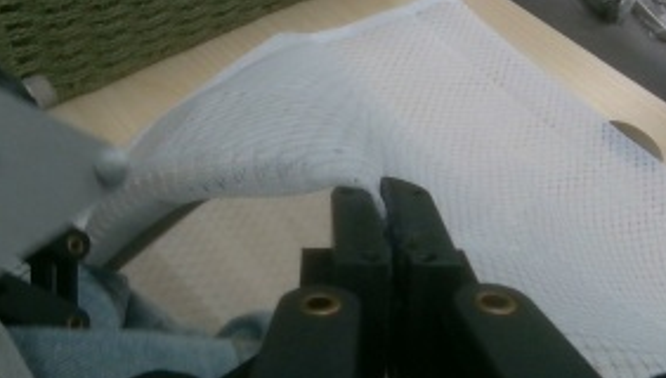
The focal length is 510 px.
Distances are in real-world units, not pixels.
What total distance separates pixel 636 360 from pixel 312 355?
246 mm

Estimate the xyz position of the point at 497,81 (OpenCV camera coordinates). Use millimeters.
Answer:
(123, -81, 385)

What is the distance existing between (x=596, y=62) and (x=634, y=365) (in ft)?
0.930

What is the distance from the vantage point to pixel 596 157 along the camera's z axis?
356 millimetres

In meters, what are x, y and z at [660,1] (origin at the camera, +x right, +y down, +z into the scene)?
(1.187, -0.682, 1.857)

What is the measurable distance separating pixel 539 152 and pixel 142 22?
0.267 m

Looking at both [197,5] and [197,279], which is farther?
[197,5]

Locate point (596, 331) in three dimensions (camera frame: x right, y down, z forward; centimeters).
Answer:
(13.5, 7.3, 26.4)

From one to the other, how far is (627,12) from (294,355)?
7.113ft

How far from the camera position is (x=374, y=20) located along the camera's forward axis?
40.1cm

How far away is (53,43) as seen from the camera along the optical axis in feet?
0.872

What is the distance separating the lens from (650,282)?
0.300 m

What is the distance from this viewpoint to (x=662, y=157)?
374 mm

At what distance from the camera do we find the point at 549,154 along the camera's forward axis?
13.71 inches

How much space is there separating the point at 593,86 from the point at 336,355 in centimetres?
42.3

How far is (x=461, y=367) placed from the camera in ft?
0.217

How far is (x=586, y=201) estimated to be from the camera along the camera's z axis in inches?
12.91

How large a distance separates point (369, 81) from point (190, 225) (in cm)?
16.5

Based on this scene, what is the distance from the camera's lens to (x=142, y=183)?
0.162 meters

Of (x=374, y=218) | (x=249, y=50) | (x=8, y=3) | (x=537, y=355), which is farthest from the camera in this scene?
(x=249, y=50)

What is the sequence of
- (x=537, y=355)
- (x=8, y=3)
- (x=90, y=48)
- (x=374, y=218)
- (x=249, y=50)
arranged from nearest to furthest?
(x=537, y=355) < (x=374, y=218) < (x=8, y=3) < (x=90, y=48) < (x=249, y=50)

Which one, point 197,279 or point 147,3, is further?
point 147,3
